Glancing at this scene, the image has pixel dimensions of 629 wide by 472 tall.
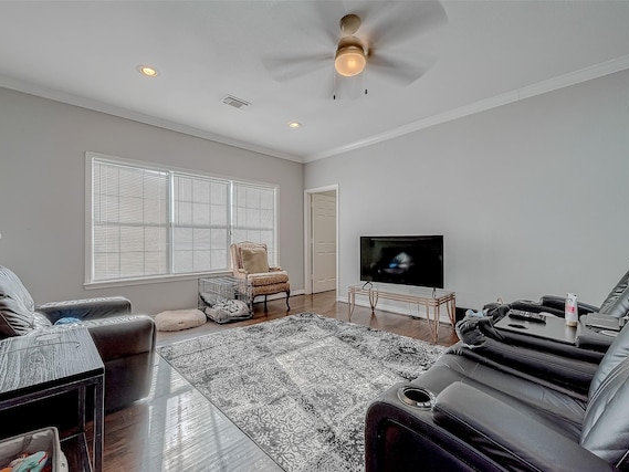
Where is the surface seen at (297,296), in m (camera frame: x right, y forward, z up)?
(-0.33, 5.60, -1.23)

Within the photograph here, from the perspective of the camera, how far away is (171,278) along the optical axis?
13.7 feet

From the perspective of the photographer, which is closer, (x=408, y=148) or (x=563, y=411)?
(x=563, y=411)

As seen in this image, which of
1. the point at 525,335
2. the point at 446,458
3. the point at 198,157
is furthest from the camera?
the point at 198,157

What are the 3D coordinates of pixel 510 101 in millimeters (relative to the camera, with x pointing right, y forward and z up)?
(2311, 3265, 1593)

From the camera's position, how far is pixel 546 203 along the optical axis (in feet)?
10.0

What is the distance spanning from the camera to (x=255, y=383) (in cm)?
223

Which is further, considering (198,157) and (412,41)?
(198,157)

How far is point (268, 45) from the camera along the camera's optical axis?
2.42 metres

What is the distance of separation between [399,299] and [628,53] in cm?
321

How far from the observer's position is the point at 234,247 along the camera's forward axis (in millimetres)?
4617

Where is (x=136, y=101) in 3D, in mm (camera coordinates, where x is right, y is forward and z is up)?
(-2211, 3463, 1675)

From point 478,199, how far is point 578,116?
122 cm

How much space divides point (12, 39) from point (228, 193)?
2874 mm

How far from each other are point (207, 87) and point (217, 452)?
11.0ft

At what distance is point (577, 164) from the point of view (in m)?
2.88

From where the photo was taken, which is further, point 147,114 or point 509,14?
point 147,114

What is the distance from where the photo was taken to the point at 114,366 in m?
1.84

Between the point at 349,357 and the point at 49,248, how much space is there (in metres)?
3.60

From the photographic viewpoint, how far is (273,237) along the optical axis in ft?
18.0

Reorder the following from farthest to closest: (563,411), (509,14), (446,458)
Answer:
(509,14)
(563,411)
(446,458)

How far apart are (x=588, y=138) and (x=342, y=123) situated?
2.80 metres

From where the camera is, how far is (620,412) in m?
0.67
